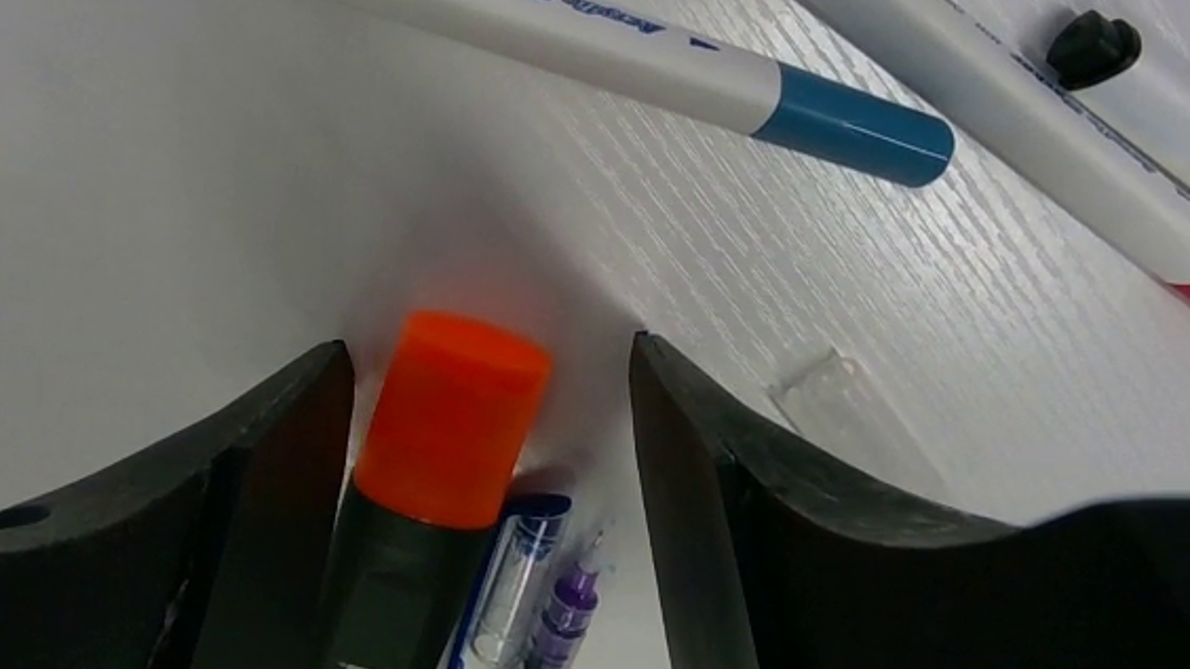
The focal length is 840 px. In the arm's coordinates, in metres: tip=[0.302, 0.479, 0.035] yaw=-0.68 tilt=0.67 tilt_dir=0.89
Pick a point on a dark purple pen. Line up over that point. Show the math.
Dark purple pen: pixel (564, 623)
Going straight down, the gripper lands at: (489, 352)
Offset right in the picture ≈ 0.013 m
Offset up in the picture ≈ -0.054 m
Picture right, in the arm's axes = (cos(yaw), sin(yaw)) = (cos(-0.68), sin(-0.68)) = (0.778, -0.629)
Picture up, in the arm's axes = (-sin(yaw), cos(yaw)) = (0.629, 0.778)
Move = offset right × picture right + offset up × picture up = 0.013 × (0.778, -0.629) + (-0.054) × (0.629, 0.778) = (-0.024, -0.050) m
Target = tip + move = (0.302, 0.479) + (-0.024, -0.050) = (0.278, 0.429) m
Length of the move = √((-0.024)² + (-0.050)²) = 0.055 m
Lined up already (within 0.02 m)? 0.055 ≥ 0.02, so no
